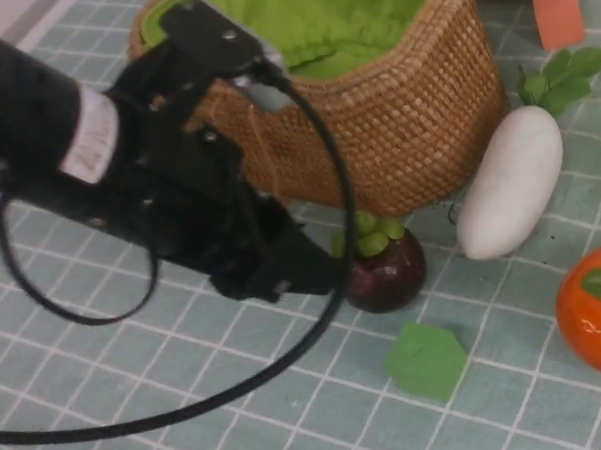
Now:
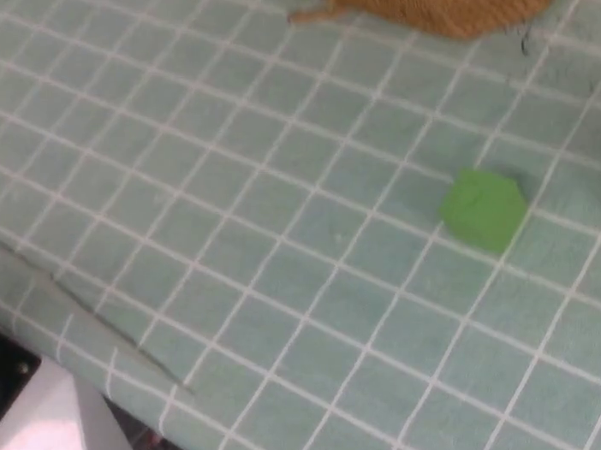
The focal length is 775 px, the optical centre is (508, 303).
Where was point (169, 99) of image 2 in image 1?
[129, 295]
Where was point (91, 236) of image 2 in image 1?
[56, 429]
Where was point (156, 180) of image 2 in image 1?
[118, 370]
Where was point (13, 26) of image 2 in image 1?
out of view
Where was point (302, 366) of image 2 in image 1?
out of view
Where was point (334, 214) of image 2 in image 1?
[289, 382]
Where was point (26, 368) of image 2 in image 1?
out of view
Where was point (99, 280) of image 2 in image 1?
out of view
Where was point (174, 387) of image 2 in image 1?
out of view
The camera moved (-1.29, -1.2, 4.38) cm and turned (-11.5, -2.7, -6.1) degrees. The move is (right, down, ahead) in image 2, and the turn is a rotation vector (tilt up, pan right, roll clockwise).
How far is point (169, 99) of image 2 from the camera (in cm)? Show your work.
Same point in image 1: (129, 295)
Lens distortion: small
With the camera's turn undone = (129, 295) rotated by (11.5, 2.7, 6.1) degrees = (175, 100)
Parallax in x = 175 - 169 = 6 px, too small to triangulate
Depth ~ 57.8 cm
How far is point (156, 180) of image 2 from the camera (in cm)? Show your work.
Same point in image 1: (118, 370)
Lens distortion: small
With the camera's turn undone = (118, 370) rotated by (11.5, 2.7, 6.1) degrees = (163, 175)
Parallax in x = 163 - 156 = 7 px, too small to triangulate
Depth ~ 54.9 cm
